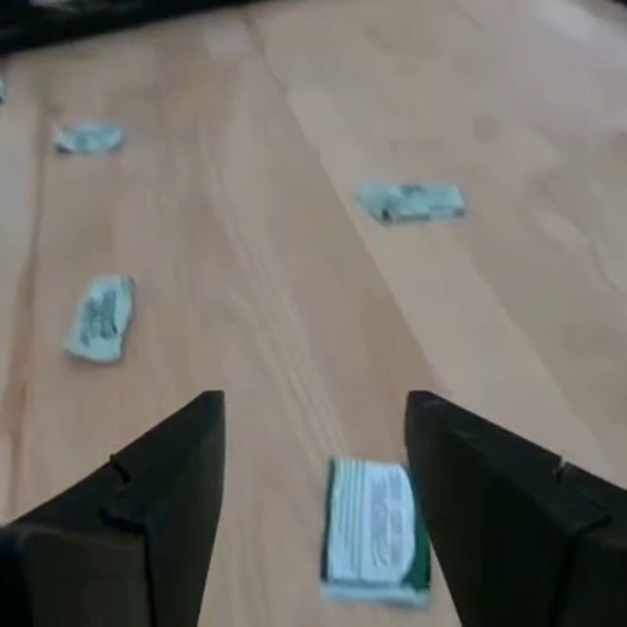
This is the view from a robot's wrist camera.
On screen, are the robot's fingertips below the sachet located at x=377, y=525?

no

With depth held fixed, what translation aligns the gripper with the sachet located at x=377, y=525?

right by 32 mm and down by 86 mm

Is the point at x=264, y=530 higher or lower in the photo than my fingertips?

lower

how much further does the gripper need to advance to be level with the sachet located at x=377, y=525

approx. 70 mm

